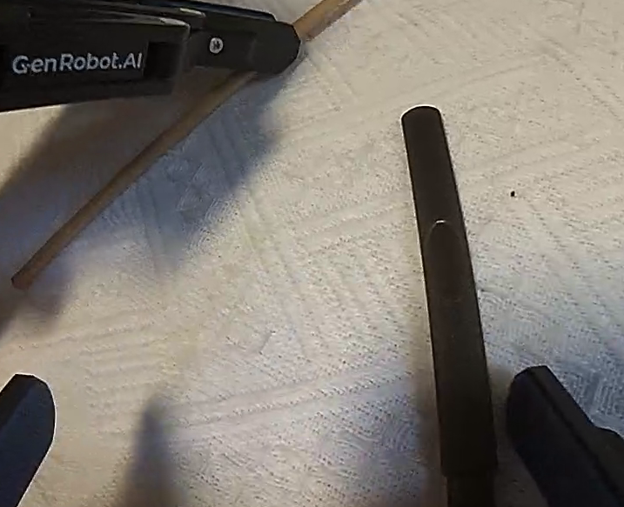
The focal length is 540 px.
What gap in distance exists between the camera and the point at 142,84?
113 mm

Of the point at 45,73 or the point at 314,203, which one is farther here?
the point at 314,203

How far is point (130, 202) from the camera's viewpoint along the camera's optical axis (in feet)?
0.608

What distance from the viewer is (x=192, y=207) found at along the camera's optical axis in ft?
0.571

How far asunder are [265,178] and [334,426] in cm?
8.1

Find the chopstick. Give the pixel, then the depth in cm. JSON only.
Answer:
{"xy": [167, 138], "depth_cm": 19.4}

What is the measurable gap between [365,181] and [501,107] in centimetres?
4.8

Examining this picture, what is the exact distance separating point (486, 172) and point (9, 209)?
199 mm

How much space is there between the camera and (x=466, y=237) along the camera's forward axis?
134 millimetres

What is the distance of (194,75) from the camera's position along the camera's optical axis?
0.207 metres

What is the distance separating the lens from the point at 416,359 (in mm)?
127

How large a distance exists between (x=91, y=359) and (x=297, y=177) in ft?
0.289

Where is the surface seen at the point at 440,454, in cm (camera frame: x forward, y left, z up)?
(11.1, -2.9, -4.5)

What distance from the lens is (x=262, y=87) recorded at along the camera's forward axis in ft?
0.621

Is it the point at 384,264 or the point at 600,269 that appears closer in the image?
the point at 600,269

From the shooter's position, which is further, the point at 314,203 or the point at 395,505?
the point at 314,203

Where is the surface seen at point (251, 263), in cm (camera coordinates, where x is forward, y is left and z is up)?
(15.6, 1.8, -0.3)

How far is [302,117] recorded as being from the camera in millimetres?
176

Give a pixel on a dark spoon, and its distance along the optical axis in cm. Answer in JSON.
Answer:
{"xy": [457, 351], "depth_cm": 11.8}
